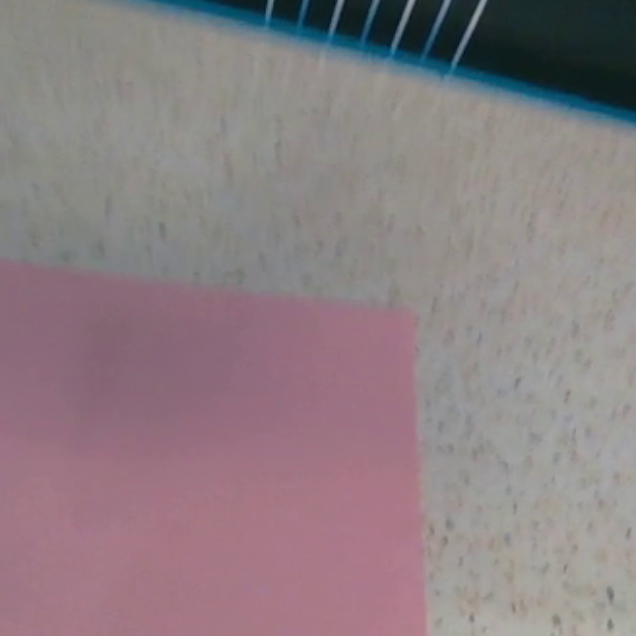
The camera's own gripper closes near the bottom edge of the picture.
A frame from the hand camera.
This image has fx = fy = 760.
> how far forward must the claw go to be level with the pink paper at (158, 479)
approximately 15.0 cm
> What's the sideways correction so the jaws line up with the pink paper?
left 5.8 cm
